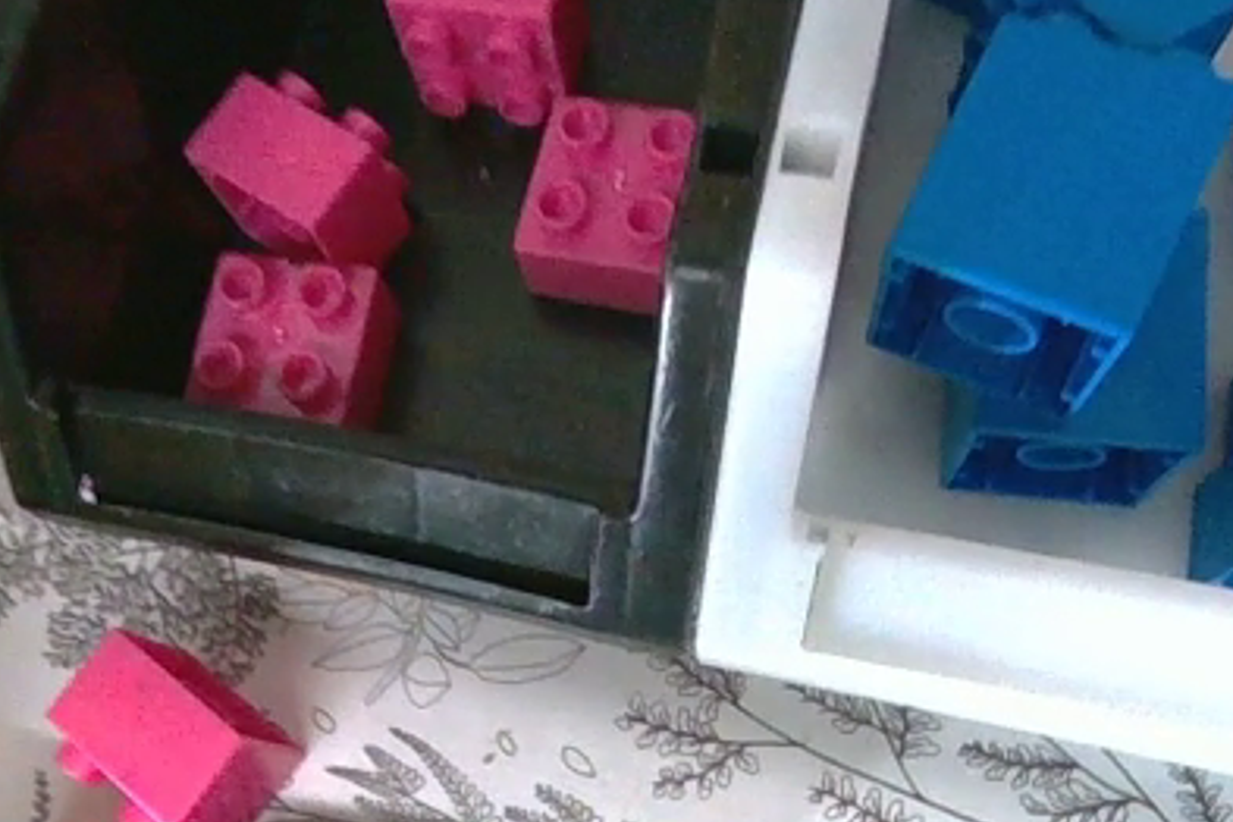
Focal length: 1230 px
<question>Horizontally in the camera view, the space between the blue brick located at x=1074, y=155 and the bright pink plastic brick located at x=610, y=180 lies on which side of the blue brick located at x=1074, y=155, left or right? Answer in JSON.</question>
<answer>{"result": "left"}</answer>
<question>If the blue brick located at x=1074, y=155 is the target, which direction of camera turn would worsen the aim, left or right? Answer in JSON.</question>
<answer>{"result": "left"}</answer>
